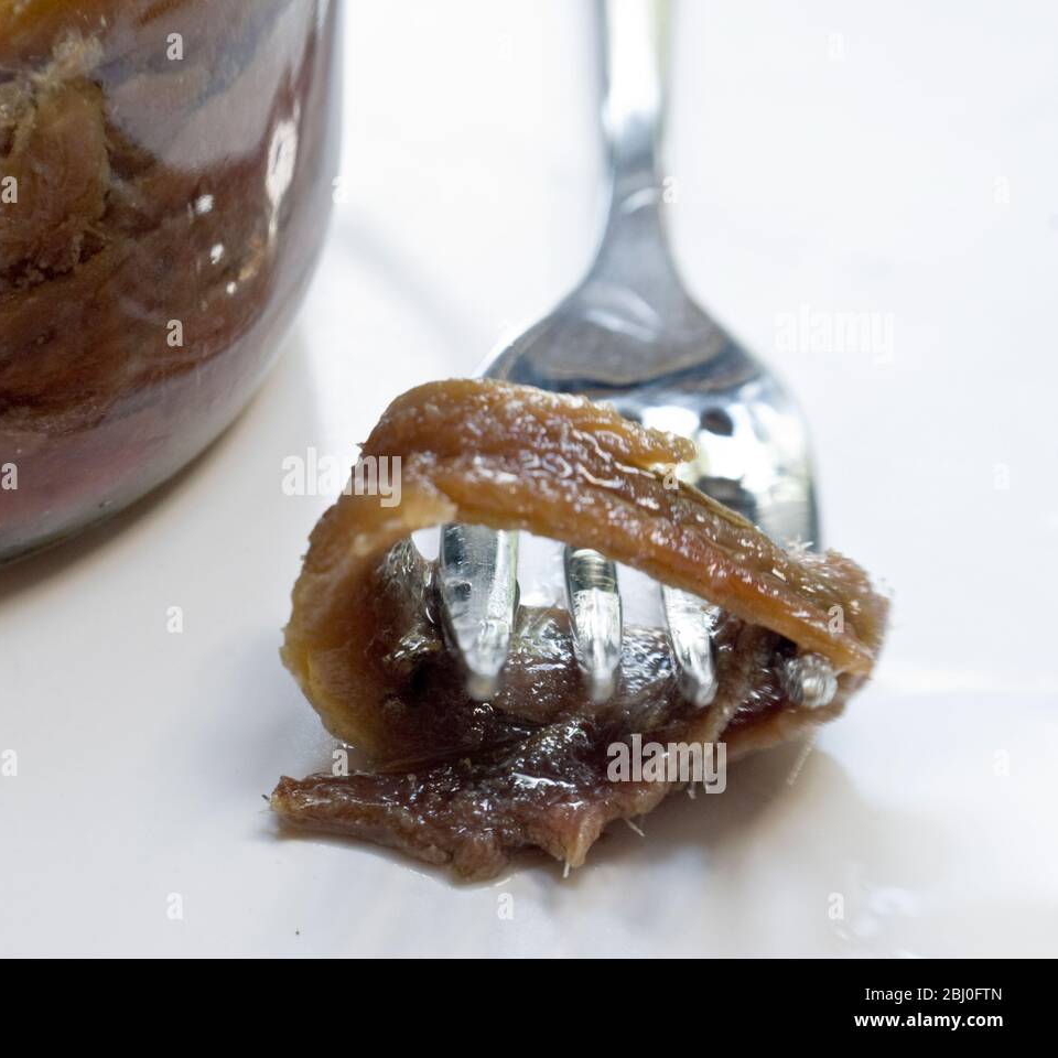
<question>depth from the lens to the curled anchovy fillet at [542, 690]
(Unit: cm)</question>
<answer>approximately 17.0 centimetres</answer>
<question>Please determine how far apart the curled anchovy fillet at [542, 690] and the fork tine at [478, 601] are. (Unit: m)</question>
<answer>approximately 0.010 metres</answer>
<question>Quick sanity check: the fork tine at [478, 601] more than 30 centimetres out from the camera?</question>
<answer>no</answer>
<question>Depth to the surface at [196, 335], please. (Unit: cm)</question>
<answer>approximately 17.8 centimetres</answer>
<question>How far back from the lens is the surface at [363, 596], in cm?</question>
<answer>approximately 16.3 centimetres</answer>
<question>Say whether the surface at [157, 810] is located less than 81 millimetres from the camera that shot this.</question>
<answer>no</answer>
